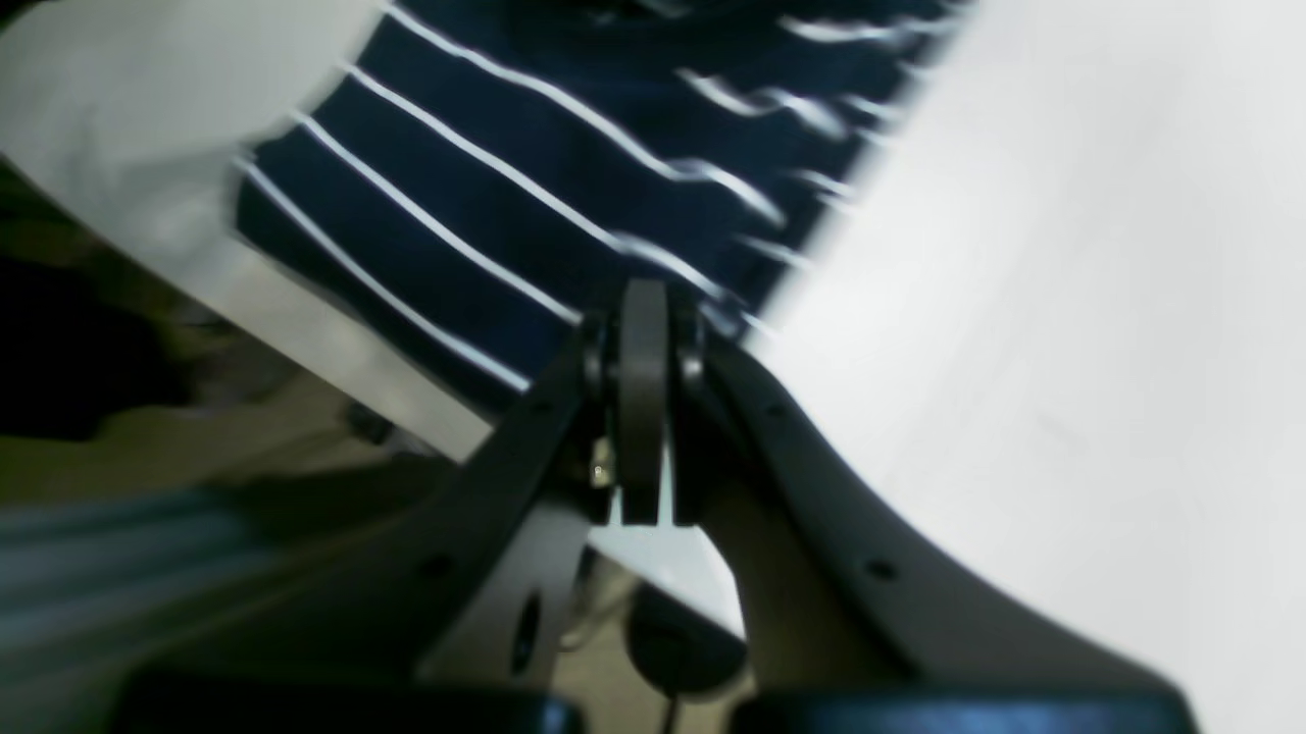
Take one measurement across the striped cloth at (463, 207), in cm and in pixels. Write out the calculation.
Actual size ≈ 25.4 cm
Edge pixels: (238, 207), (826, 207)
Apparent size = 826 - 238 = 588 px
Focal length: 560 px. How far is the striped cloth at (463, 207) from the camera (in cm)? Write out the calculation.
Distance from the camera = focal length * actual size / apparent size = 560 * 25.4 / 588 = 24.2 cm
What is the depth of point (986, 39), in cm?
20.7
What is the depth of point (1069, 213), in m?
0.201
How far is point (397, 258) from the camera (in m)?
0.235
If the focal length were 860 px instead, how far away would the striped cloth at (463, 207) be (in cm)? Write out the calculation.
Distance from the camera = focal length * actual size / apparent size = 860 * 25.4 / 588 = 37.1 cm
